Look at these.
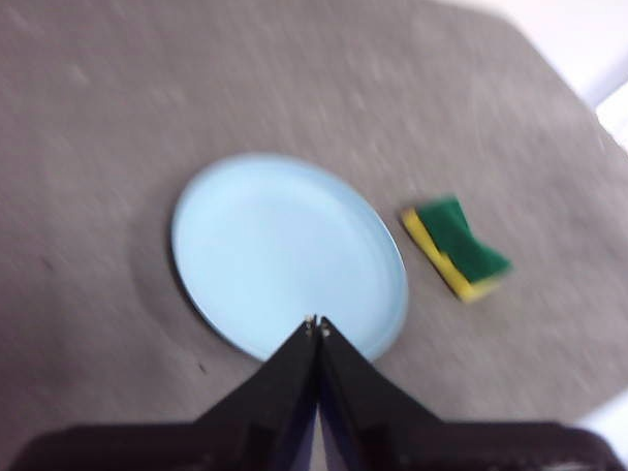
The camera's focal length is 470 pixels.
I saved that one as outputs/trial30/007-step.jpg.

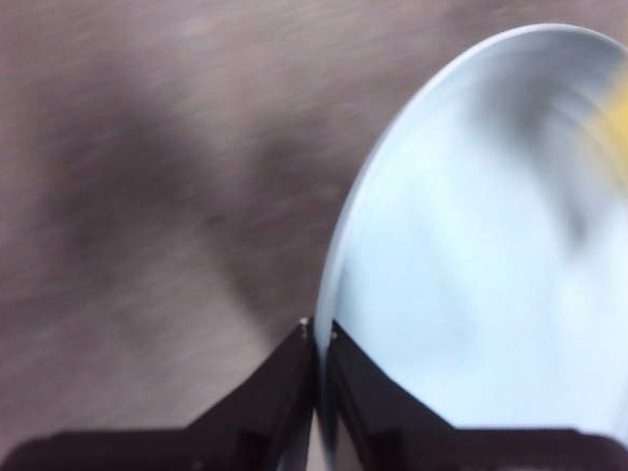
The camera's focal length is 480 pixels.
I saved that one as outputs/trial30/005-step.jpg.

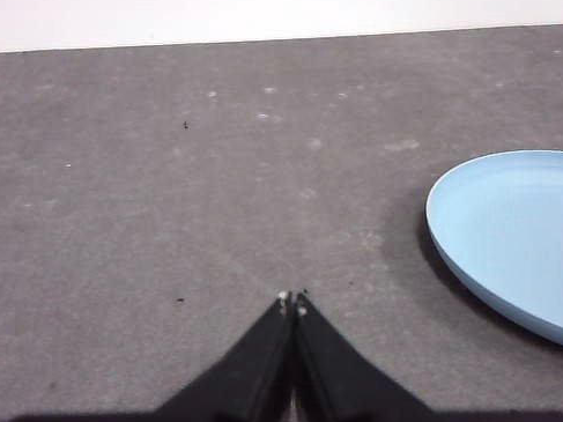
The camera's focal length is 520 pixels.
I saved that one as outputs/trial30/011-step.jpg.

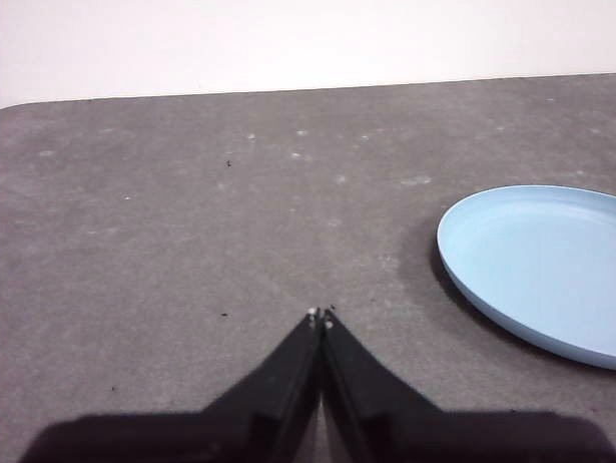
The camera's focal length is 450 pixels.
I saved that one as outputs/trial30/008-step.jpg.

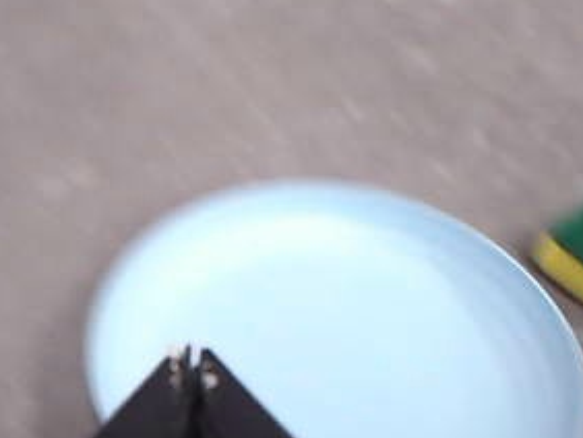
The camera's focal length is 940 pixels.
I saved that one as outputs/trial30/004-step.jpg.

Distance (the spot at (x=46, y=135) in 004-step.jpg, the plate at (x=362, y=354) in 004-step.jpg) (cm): 23.8
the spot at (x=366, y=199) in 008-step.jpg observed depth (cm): 44.0
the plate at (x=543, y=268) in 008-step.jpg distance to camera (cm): 33.5
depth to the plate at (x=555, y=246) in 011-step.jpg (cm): 33.5
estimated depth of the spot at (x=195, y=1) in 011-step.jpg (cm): 72.2
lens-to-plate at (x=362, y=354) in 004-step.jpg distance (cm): 42.4
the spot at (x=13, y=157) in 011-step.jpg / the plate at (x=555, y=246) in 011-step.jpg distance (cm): 43.1
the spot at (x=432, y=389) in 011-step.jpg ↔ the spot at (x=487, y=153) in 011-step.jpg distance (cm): 27.1
